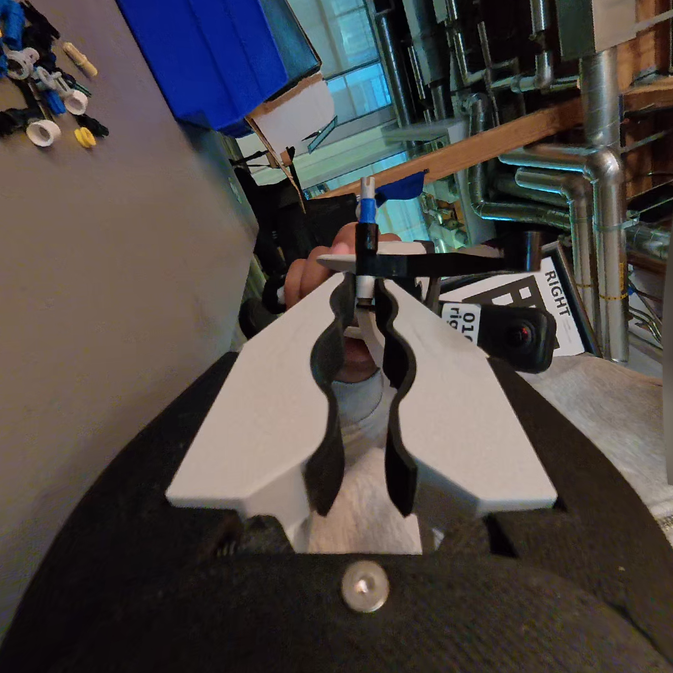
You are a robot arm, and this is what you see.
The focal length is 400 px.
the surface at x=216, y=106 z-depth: 13.3 inches
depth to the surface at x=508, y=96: 134.2 inches
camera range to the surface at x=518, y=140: 106.5 inches
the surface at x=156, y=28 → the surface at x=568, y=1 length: 113.1 inches
